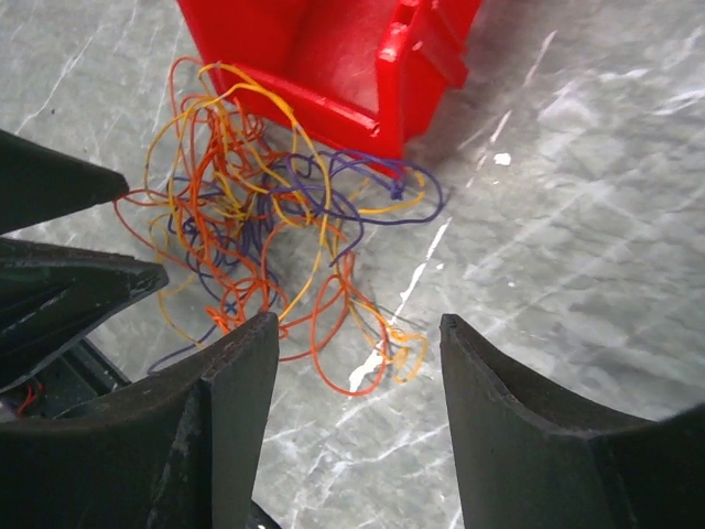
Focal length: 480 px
Input: Which has more distance from the camera: the spot at pixel (x=201, y=205) or the spot at pixel (x=407, y=209)?
Output: spot at pixel (x=201, y=205)
Input: Range to the spot at pixel (x=334, y=327), in centimetres? Number only.
Output: 27.4
Input: The spot at pixel (x=334, y=327) and the spot at pixel (x=389, y=223): distance, in centimetres? Number only.
Output: 6.8
Input: Distance, the spot at pixel (x=116, y=99) to the spot at pixel (x=548, y=192), in centimetres? Number only.
Output: 30.3
Input: how far away is the spot at pixel (x=678, y=398) from the camera in this shot
Measure in centimetres. Number only.
Output: 19.8
